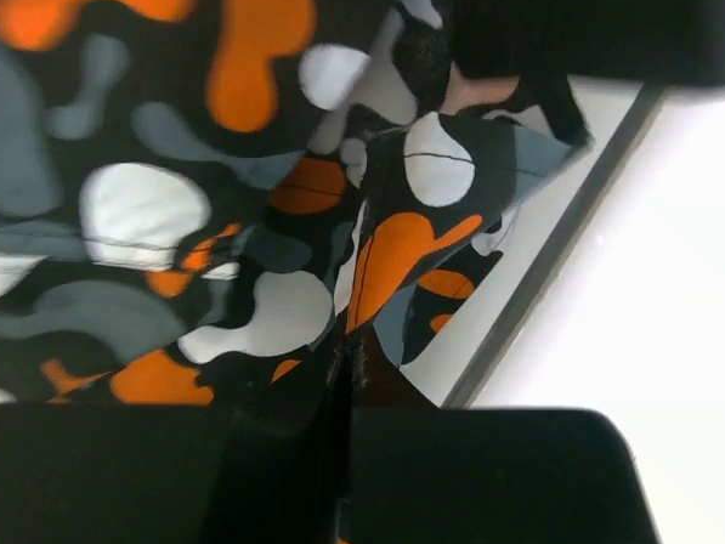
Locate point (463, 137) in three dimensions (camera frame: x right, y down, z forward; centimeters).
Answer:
(2.7, -3.6, 12.8)

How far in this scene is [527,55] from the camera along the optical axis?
0.13 m

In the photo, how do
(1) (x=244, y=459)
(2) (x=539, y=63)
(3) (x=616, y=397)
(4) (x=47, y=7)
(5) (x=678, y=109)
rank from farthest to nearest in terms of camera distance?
(3) (x=616, y=397) > (5) (x=678, y=109) > (2) (x=539, y=63) > (4) (x=47, y=7) > (1) (x=244, y=459)

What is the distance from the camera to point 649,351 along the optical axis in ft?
0.91

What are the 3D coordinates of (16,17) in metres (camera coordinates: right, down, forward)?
(-0.072, -0.053, 0.100)

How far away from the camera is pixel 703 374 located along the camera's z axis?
11.72 inches

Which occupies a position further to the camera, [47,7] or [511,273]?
[511,273]

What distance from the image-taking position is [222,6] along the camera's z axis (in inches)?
4.20

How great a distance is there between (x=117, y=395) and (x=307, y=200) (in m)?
0.09

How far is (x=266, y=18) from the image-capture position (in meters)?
0.11

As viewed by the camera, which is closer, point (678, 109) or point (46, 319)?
point (46, 319)

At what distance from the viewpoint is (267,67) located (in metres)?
0.12

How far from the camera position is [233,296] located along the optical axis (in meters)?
0.17

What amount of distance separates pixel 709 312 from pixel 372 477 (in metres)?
0.32

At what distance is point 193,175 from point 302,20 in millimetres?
48

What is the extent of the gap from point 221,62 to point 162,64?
0.01 m

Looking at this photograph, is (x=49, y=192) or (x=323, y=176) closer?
(x=49, y=192)

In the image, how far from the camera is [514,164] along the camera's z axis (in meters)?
0.13

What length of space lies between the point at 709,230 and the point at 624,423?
0.13 meters

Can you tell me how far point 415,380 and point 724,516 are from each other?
0.958ft

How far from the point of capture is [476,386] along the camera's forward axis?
0.26 m

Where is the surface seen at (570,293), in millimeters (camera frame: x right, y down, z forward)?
(107, 11, 244)

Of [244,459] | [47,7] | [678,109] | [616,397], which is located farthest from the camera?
[616,397]
